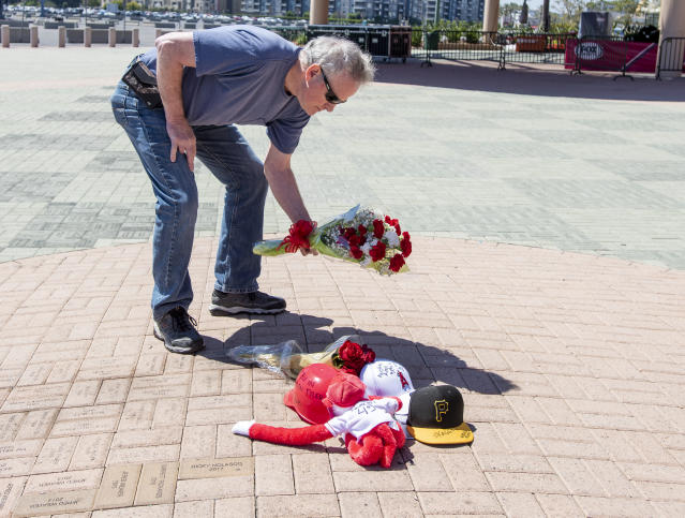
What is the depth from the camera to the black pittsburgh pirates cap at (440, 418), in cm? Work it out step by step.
Edge pixels: (407, 429), (472, 429)
Actual span across the line of sight ~ 27.5 cm
Span in pixels = 472 - 407 = 65 px
Focal length ~ 750 px
Depth = focal length * actual span / span in pixels = 750 * 27.5 / 65 = 317.3 cm
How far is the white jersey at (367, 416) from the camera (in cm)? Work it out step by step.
Edge pixels: (323, 424), (399, 410)
Actual span across the line of sight ~ 31.4 cm
Span in pixels = sqrt((399 - 323)**2 + (424 - 410)**2) = 77 px
Depth = focal length * actual span / span in pixels = 750 * 31.4 / 77 = 305.8 cm
